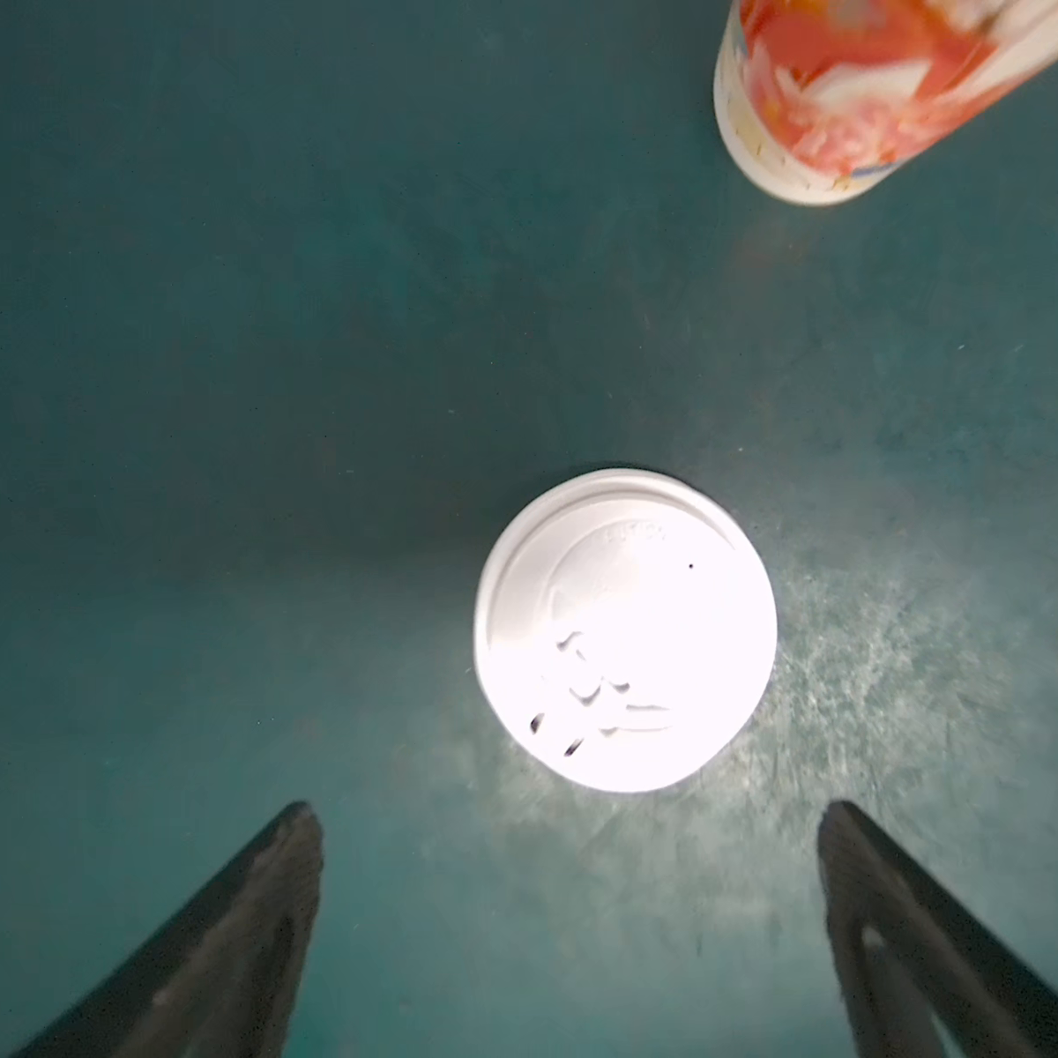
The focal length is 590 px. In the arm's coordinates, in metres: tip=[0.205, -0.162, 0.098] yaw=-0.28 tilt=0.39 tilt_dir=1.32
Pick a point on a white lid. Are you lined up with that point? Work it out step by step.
White lid: at (625, 604)
Where the gripper would land: (571, 677)
Offset right in the image ≈ 0.015 m
Offset up in the image ≈ 0.020 m
Image right, in the arm's axes = (cos(yaw), sin(yaw)) = (cos(-0.28), sin(-0.28)) = (0.961, -0.276)
Image up, in the arm's axes = (-sin(yaw), cos(yaw)) = (0.276, 0.961)
Move = offset right * image right + offset up * image up = 0.015 * (0.961, -0.276) + 0.020 * (0.276, 0.961) = (0.020, 0.015) m
Goal = tip + move = (0.205, -0.162) + (0.020, 0.015) = (0.225, -0.147) m
Length of the move = sqrt(0.020^2 + 0.015^2) = 0.025 m
Lined up (within 0.02 m)? 0.025 >= 0.02, so no
